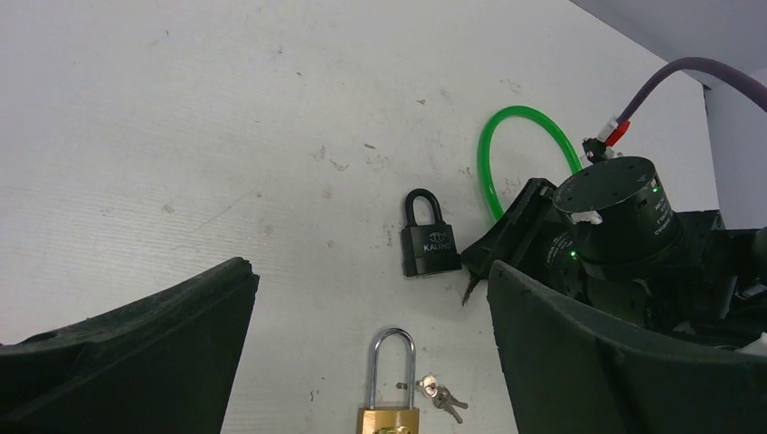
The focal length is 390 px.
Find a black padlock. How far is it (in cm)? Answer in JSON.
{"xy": [430, 252], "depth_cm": 37.7}
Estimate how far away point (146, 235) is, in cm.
29.6
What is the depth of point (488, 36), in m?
0.515
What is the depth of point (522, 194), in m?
0.353
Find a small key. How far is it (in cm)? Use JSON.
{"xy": [443, 400], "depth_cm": 38.1}
